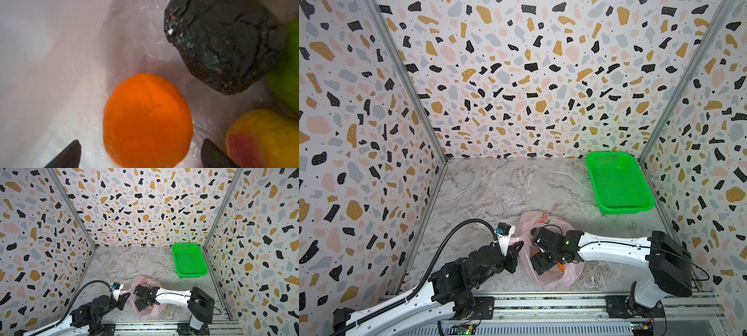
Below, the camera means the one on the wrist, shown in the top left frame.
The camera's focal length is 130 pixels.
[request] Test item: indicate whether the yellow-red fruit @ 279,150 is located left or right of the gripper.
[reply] Right
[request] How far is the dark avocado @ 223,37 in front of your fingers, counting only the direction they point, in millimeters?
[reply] 8 mm
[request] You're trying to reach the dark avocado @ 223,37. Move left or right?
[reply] Right
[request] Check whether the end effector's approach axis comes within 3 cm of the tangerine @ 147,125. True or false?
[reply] True
